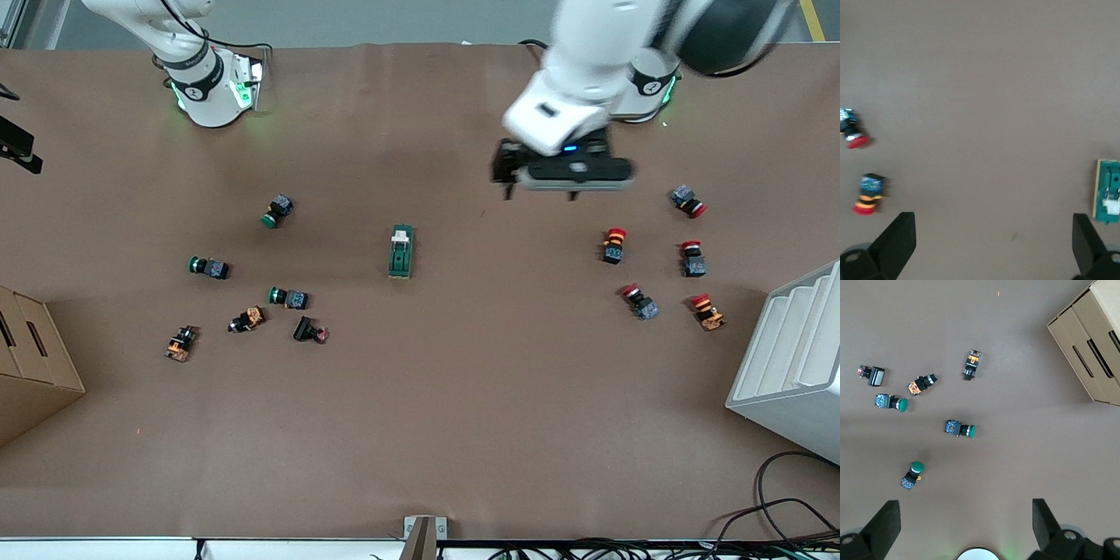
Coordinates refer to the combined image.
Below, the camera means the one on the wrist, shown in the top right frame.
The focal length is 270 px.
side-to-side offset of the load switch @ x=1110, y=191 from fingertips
right 203 mm
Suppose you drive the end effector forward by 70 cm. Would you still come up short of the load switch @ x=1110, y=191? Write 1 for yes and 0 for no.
0
